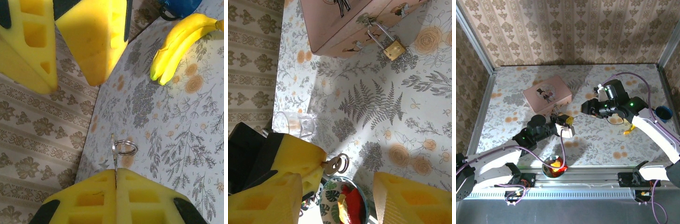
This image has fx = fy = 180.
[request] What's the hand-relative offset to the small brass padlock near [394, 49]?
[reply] right by 9.9 cm, then up by 3.9 cm, then forward by 24.6 cm
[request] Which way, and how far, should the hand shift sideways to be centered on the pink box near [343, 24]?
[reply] right by 1.4 cm
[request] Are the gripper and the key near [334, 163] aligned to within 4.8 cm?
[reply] yes
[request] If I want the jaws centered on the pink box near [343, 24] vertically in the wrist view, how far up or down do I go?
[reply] up by 7.6 cm
